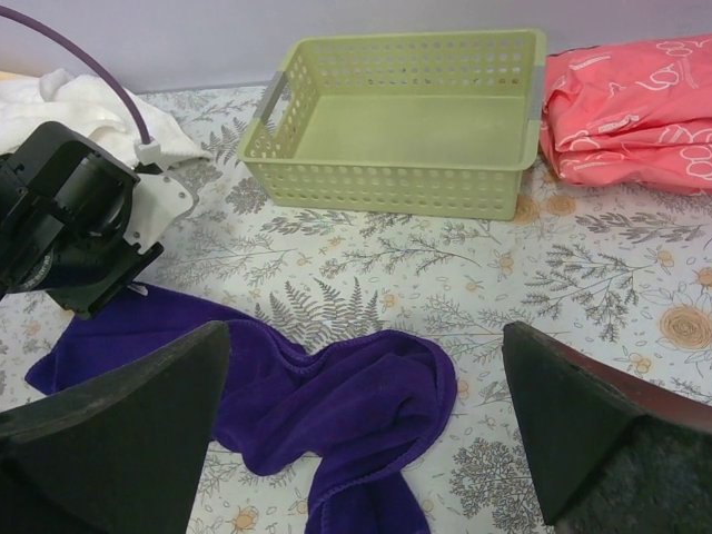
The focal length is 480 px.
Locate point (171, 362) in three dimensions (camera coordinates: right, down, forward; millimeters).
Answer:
(-41, 21, 108)

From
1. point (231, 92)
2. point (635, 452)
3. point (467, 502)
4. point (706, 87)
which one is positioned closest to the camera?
point (635, 452)

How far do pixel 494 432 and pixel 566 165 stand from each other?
0.826ft

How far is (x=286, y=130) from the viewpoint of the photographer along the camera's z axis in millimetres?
575

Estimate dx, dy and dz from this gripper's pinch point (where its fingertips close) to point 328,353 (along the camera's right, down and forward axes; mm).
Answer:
(-27, 58, 281)

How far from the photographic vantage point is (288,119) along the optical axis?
0.582 metres

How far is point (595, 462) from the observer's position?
0.288 ft

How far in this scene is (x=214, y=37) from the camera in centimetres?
67.3

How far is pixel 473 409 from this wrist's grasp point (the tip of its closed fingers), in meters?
0.275

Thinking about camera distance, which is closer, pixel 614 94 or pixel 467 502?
pixel 467 502

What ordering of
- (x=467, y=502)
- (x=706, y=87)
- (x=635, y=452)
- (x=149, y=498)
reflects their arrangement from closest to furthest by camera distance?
(x=635, y=452), (x=149, y=498), (x=467, y=502), (x=706, y=87)

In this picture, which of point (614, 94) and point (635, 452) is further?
point (614, 94)

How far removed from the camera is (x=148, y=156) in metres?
0.439

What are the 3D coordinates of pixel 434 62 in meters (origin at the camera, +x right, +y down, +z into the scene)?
(0.092, -0.240, 0.566)

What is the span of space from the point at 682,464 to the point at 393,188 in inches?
16.83

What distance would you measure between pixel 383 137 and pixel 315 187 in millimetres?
126

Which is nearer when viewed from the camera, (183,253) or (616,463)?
(616,463)

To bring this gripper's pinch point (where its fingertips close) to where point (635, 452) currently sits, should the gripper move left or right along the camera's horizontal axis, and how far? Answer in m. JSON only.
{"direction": "right", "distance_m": 0.042}

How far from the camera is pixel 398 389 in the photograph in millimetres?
360

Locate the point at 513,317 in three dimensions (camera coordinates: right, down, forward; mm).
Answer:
(140, 45, 425)

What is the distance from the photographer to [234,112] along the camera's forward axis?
0.678 meters

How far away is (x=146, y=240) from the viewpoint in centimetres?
43.5

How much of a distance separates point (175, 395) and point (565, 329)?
0.372m

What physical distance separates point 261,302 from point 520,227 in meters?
0.269

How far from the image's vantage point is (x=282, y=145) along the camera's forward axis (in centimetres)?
56.9

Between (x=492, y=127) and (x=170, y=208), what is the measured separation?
0.359 m

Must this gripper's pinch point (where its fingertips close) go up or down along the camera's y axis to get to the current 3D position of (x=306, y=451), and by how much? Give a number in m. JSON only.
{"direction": "down", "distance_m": 0.122}
